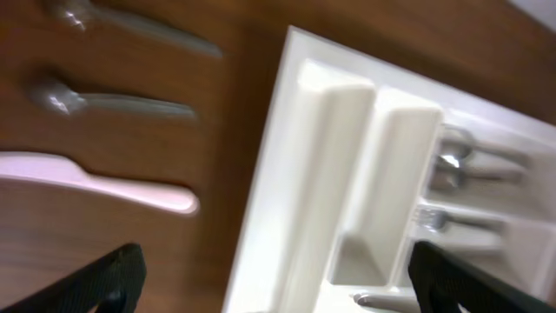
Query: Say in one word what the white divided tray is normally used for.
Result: Storage
Query: How far from the camera would you say the spot near column 96, row 182 is? Tell me briefly.
Result: That's 9.5 in.
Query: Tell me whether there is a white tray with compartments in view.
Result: Yes, there is.
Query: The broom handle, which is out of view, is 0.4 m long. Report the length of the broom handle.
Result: The broom handle is 0.4 m long.
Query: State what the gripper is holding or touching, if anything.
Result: The gripper doesn't appear to be holding or touching anything.
